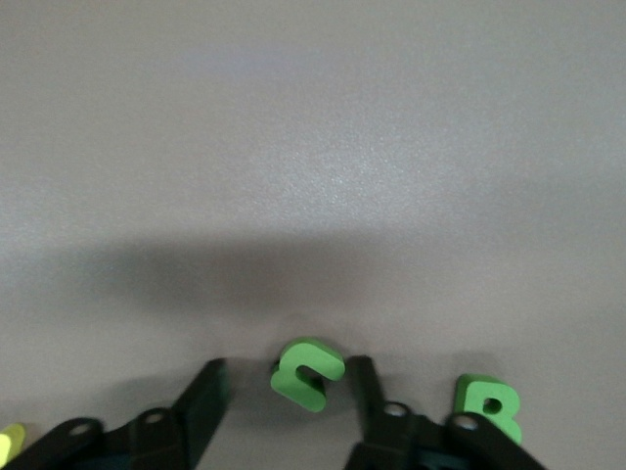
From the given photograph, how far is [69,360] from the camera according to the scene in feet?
0.487

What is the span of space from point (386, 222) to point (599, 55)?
0.359 ft

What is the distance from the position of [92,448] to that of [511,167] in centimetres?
17.0

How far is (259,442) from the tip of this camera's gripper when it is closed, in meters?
0.029

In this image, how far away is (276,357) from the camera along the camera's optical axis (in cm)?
15.3

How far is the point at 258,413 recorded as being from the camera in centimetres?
15.4

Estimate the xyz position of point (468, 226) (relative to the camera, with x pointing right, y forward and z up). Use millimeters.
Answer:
(62, 153, 4)

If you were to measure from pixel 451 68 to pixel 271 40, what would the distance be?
0.235ft

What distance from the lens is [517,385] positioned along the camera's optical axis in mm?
157

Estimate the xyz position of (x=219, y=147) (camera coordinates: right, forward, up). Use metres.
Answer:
(-0.037, 0.147, 0.035)

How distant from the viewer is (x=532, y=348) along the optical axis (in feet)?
0.512

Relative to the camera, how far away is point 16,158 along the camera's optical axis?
0.144 m

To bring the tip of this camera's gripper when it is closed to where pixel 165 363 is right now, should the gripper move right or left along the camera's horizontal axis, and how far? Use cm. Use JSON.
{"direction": "left", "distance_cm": 4.9}

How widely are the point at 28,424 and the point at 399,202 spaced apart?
17.2 centimetres

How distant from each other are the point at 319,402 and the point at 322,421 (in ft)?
0.051

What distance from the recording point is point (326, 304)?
5.99 inches

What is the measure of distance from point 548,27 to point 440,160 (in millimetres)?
68

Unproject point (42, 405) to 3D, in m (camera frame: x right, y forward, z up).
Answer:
(-0.108, 0.149, -0.067)

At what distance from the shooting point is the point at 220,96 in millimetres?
146

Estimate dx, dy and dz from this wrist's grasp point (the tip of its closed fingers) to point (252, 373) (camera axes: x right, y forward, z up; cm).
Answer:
(-1.5, -1.1, 0.4)

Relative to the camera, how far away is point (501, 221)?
0.502 ft
